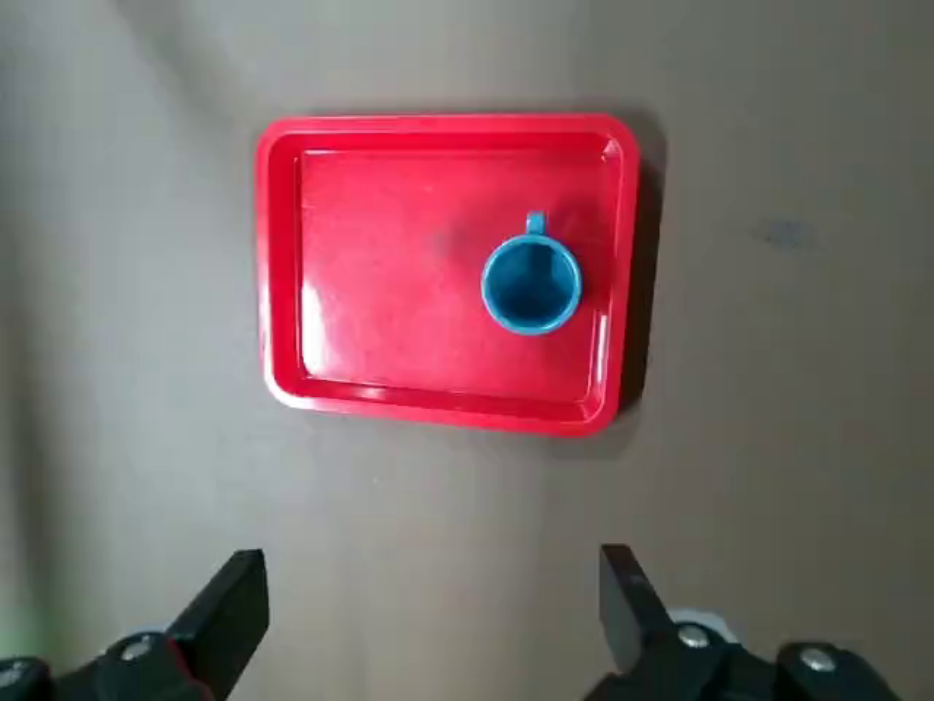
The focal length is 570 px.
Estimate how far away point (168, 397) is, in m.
0.605
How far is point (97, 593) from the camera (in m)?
0.677
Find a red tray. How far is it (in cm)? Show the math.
Location: (365, 335)
Endpoints: (257, 275), (654, 275)
Span in the image = 654 - 257 = 397 px
Real span ~ 35.7 cm
Depth = focal length * real span / span in the image = 570 * 35.7 / 397 = 51.3 cm
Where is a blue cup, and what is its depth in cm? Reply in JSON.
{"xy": [530, 284], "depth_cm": 49.5}
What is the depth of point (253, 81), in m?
0.522
